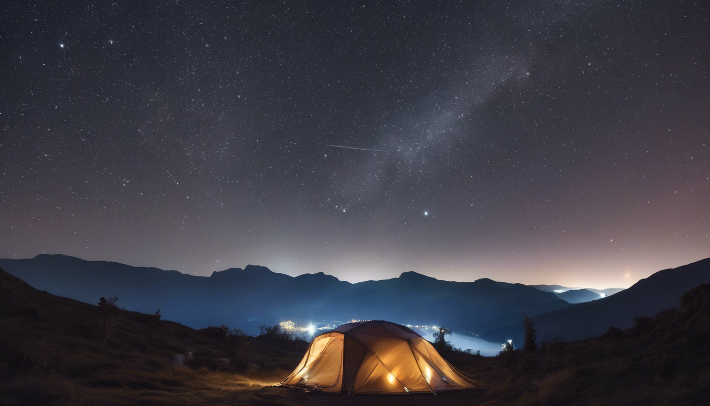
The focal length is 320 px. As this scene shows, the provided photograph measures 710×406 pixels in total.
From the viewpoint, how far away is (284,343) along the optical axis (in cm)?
2952

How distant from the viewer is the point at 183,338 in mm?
21469

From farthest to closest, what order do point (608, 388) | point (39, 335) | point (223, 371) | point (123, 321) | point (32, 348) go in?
point (123, 321), point (223, 371), point (39, 335), point (32, 348), point (608, 388)

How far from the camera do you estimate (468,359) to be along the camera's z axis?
21875mm

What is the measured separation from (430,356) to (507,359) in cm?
797

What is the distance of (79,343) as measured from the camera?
1262 centimetres

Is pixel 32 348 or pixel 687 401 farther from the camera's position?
pixel 32 348

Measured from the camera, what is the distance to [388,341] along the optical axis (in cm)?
1256

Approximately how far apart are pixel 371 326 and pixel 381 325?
45 centimetres

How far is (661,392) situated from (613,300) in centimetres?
8246

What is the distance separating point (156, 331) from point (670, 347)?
24461mm

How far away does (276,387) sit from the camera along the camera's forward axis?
40.9 ft

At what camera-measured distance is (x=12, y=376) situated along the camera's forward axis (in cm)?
800

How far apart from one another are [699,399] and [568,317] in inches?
3092

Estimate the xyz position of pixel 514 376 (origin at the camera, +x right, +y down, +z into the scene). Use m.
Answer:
(6.24, 6.78, 12.73)

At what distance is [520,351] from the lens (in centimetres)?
2117

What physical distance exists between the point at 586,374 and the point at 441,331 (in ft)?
58.6

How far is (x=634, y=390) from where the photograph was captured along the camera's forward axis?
7.05 meters

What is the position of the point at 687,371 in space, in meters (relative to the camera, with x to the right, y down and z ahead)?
(7.37, 3.73, 7.21)

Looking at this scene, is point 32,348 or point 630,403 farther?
point 32,348

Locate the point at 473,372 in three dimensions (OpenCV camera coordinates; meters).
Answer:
(6.03, 8.64, 16.52)

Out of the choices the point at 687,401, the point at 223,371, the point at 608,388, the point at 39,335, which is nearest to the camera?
the point at 687,401

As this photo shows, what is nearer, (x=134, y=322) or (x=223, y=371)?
(x=223, y=371)
